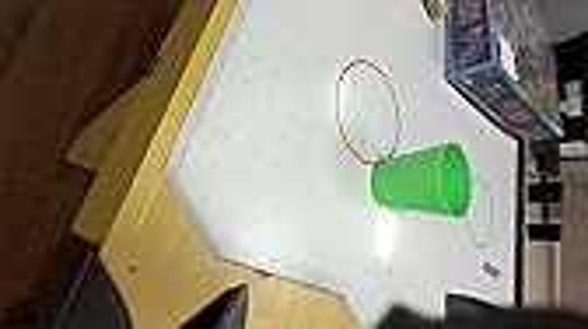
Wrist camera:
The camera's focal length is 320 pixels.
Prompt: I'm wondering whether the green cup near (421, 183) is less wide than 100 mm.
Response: Yes

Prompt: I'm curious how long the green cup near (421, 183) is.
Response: Measured along its longest side, the green cup near (421, 183) is about 109 mm.

